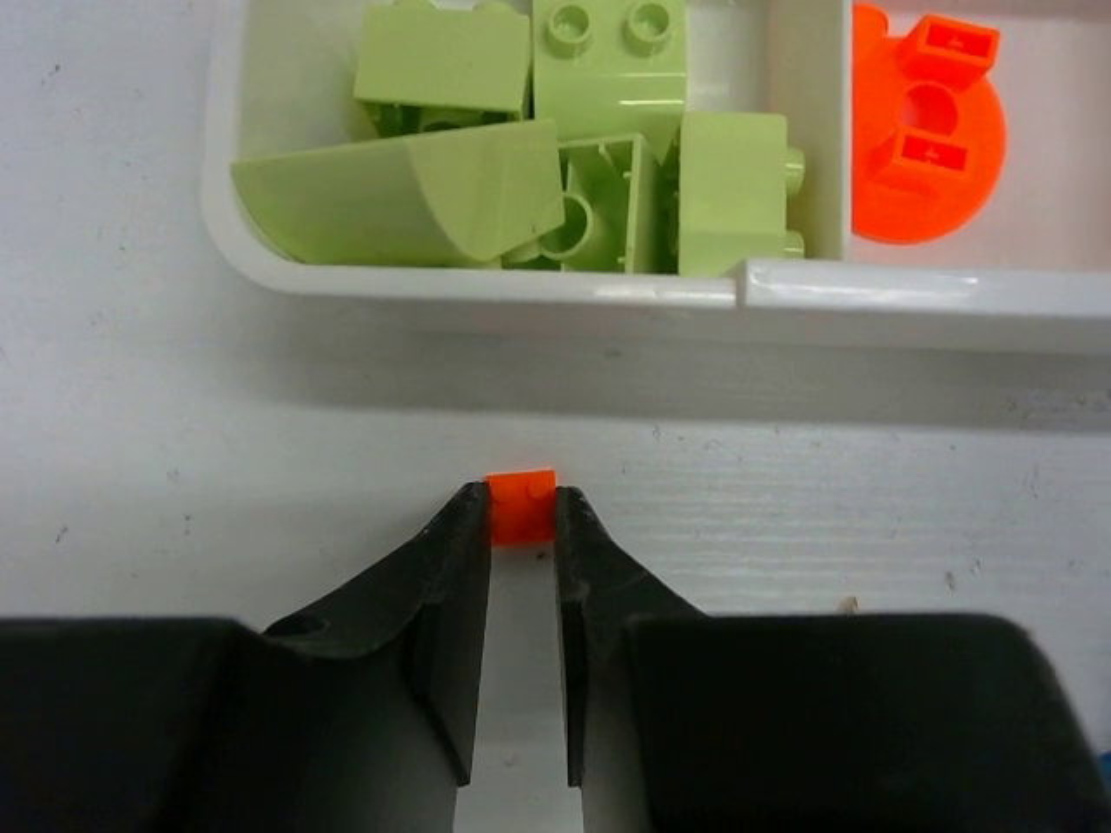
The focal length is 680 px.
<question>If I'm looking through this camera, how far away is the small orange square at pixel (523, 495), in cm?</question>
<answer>15.0 cm</answer>
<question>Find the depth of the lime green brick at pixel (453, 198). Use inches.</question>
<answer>3.7 in</answer>
